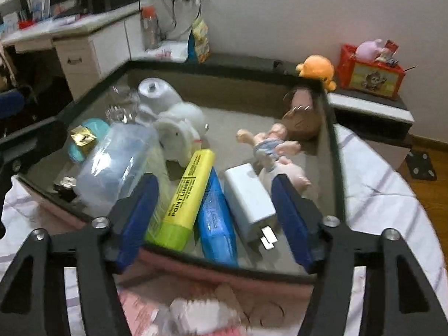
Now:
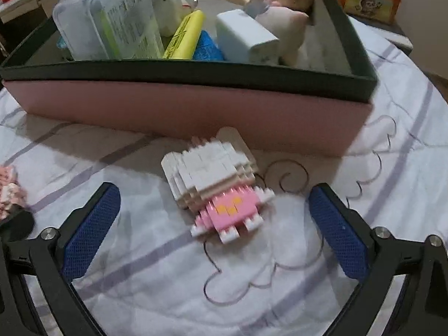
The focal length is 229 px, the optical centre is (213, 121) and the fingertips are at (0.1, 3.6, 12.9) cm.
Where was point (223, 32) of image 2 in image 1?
[230, 190]
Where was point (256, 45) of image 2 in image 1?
[257, 220]
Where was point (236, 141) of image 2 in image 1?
[230, 299]
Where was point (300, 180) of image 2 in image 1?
[277, 319]
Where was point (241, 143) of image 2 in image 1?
[233, 300]
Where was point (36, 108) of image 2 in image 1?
[46, 207]
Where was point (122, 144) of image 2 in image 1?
[135, 274]
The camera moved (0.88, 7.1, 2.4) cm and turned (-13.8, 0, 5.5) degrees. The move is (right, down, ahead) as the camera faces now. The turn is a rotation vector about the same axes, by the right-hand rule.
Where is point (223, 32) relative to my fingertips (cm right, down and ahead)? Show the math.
Match in image 1: (230, 190)
Lens distortion: too large to triangulate
Depth ≈ 14.9 cm
Right of the camera ≈ 0.7 cm
Down from the camera ≈ -6.1 cm
From the fingertips = (right, down, depth) − fingertips = (0.7, -6.1, 14.9) − (0.1, 3.6, 12.9) = (0.6, -9.7, 2.0) cm
Is that point where the fingertips would close? no
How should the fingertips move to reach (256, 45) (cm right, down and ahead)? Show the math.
Match in image 1: (257, 220)
Lens distortion: too large to triangulate
Depth ≈ 12.6 cm
Right of the camera ≈ 2.5 cm
Down from the camera ≈ -4.4 cm
From the fingertips = (right, down, depth) − fingertips = (2.5, -4.4, 12.6) − (0.1, 3.6, 12.9) = (2.4, -8.0, -0.3) cm
Is that point where the fingertips would close? no
